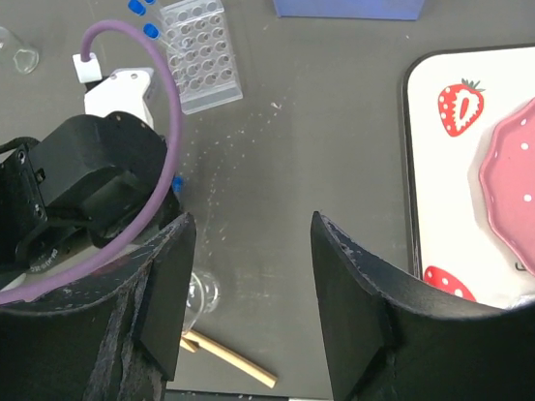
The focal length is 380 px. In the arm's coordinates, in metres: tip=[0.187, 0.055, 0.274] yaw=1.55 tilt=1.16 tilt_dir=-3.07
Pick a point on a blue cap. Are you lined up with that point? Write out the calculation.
Blue cap: pixel (136, 8)
Spot straight below the gripper: (307, 257)
Error right in the picture ≈ -0.171 m
Error up in the picture ≈ 0.261 m
Picture right, in the arm's axes = (cos(yaw), sin(yaw)) = (cos(1.55), sin(1.55)) = (0.021, 1.000)
Picture up, in the arm's axes = (-sin(yaw), cos(yaw)) = (-1.000, 0.021)
Move = error right × picture right + error up × picture up = -0.171 × (0.021, 1.000) + 0.261 × (-1.000, 0.021) = (-0.265, -0.166) m
Target = tip + move = (0.187, 0.055) + (-0.265, -0.166) = (-0.078, -0.111) m
Distance to move = √((-0.265)² + (-0.166)²) = 0.313 m
Lined up (within 0.02 m)? 0.313 ≥ 0.02, so no
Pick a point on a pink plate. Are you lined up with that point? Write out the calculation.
Pink plate: pixel (525, 172)
Spot straight below the gripper: (307, 257)
Error right in the picture ≈ 0.216 m
Error up in the picture ≈ 0.079 m
Picture right, in the arm's axes = (cos(yaw), sin(yaw)) = (cos(1.55), sin(1.55)) = (0.021, 1.000)
Picture up, in the arm's axes = (-sin(yaw), cos(yaw)) = (-1.000, 0.021)
Move = error right × picture right + error up × picture up = 0.216 × (0.021, 1.000) + 0.079 × (-1.000, 0.021) = (-0.074, 0.218) m
Target = tip + move = (0.187, 0.055) + (-0.074, 0.218) = (0.113, 0.273) m
Distance to move = √((-0.074)² + 0.218²) = 0.230 m
Lined up (within 0.02 m)? 0.230 ≥ 0.02, so no
